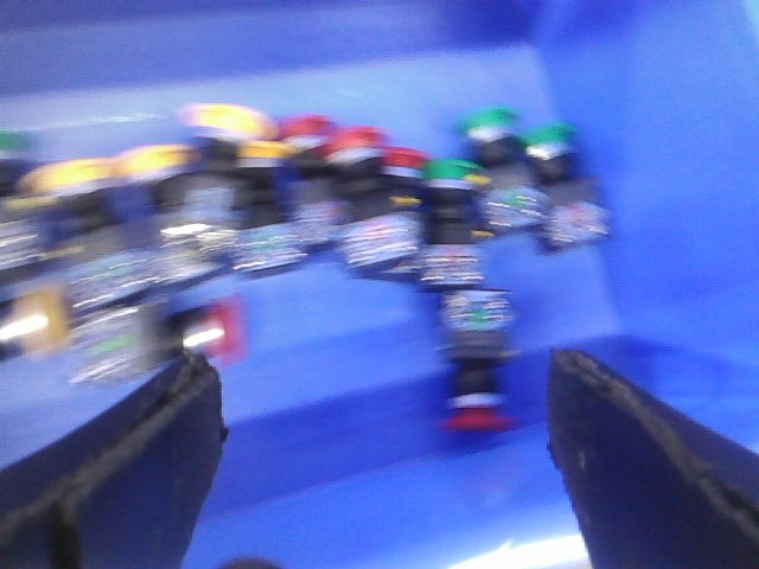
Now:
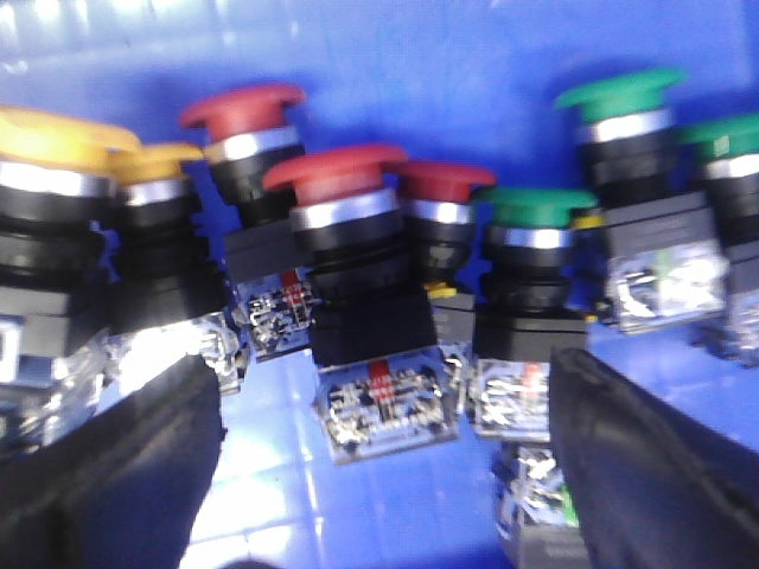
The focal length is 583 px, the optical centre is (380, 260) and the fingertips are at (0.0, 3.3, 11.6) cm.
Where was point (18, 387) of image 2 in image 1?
[227, 218]
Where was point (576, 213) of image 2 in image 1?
[468, 174]
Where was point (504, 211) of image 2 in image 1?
[433, 171]
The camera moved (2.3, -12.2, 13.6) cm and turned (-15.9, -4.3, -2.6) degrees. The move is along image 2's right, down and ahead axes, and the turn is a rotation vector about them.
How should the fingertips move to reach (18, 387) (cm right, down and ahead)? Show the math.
Same point in image 1: (227, 218)
Lens distortion: small
Corrected for the turn = (227, 218) rotated by (15.9, 4.3, 2.6) degrees = (271, 43)
Disparity in y = 43 - 387 = -344 px
Pixels from centre = 43 - 260 = -217 px
Depth = (focal length × move down - pixels from centre × move ahead) / disparity = (583 × (-12.2) - (-217) × 13.6) / (-344) = (-7112.6 - (-2951.2)) / (-344) = -4161.4 / (-344) = 12.1 cm
Right of the camera = (x - centre x) × depth / focal length = (18 - 380) × 12.1 / 583 = -7.5 cm
Down from the camera = (y - centre y) × depth / focal length = (387 - 260) × 12.1 / 583 = 2.6 cm
From the fingertips = (right, down, depth) - fingertips = (-7.5, 2.6, 12.1) - (0.0, 3.3, 11.6) = (-7.5, -0.7, 0.5) cm
If I closed now, would that point be between the fingertips? no
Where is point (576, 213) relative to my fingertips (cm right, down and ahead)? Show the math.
Same point in image 1: (468, 174)
Lens distortion: small
Corrected for the turn = (468, 174) rotated by (15.9, 4.3, 2.6) degrees = (531, 0)
Disparity in y = 0 - 213 = -213 px
Pixels from centre = 0 - 260 = -260 px
Depth = (focal length × move down - pixels from centre × move ahead) / disparity = (583 × (-12.2) - (-260) × 13.6) / (-213) = (-7112.6 - (-3536)) / (-213) = -3576.6 / (-213) = 16.8 cm
Right of the camera = (x - centre x) × depth / focal length = (576 - 380) × 16.8 / 583 = 5.6 cm
Down from the camera = (y - centre y) × depth / focal length = (213 - 260) × 16.8 / 583 = -1.4 cm
From the fingertips = (right, down, depth) - fingertips = (5.6, -1.4, 16.8) - (0.0, 3.3, 11.6) = (5.6, -4.7, 5.2) cm
If I closed now, would that point be between the fingertips? no
